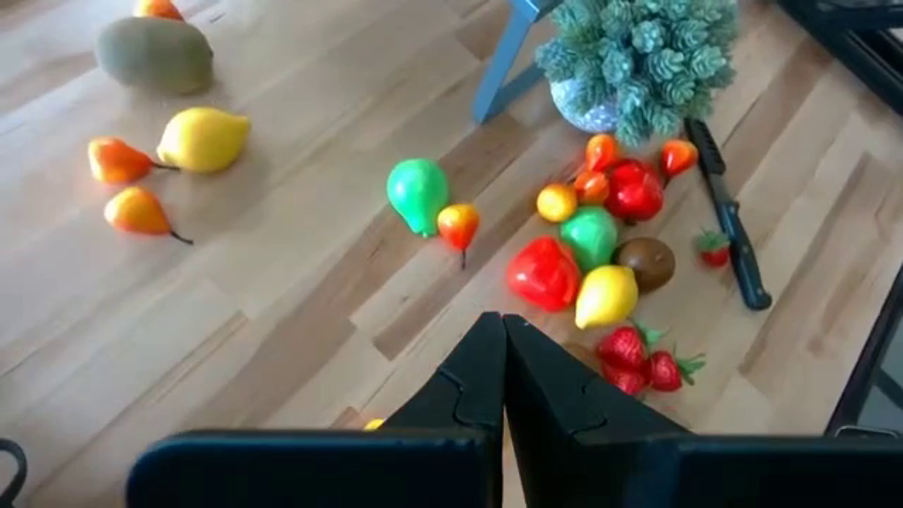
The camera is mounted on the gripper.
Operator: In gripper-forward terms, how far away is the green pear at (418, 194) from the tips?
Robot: 24.9 centimetres.
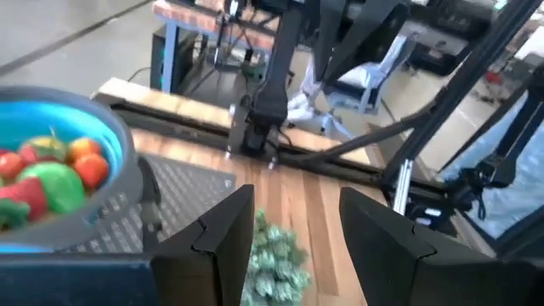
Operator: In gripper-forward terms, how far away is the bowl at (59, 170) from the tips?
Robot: 12.7 centimetres.
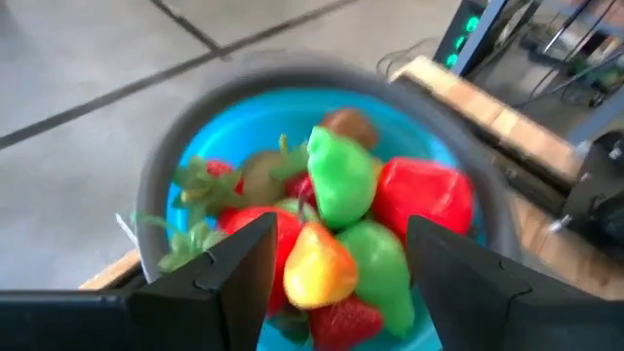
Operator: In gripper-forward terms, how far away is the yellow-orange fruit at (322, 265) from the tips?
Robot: 0.8 centimetres.
